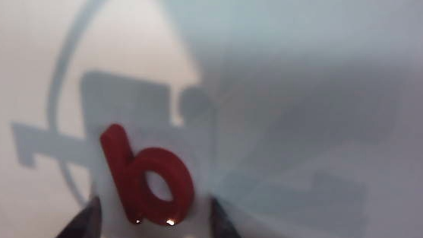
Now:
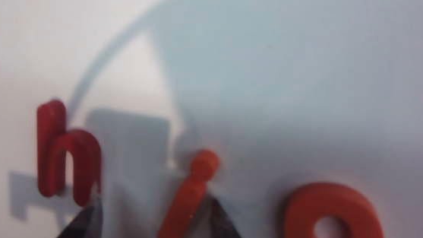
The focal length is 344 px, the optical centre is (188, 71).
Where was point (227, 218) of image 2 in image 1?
on the gripper
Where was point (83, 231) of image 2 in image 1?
on the gripper
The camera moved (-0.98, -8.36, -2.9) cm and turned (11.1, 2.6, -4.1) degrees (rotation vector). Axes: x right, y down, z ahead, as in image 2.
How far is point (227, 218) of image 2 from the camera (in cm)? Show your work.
Match in image 1: it moves with the camera, so can't triangulate
Depth ≈ 8.7 cm
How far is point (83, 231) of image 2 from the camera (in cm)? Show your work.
Match in image 1: it moves with the camera, so can't triangulate
Depth ≈ 8.0 cm
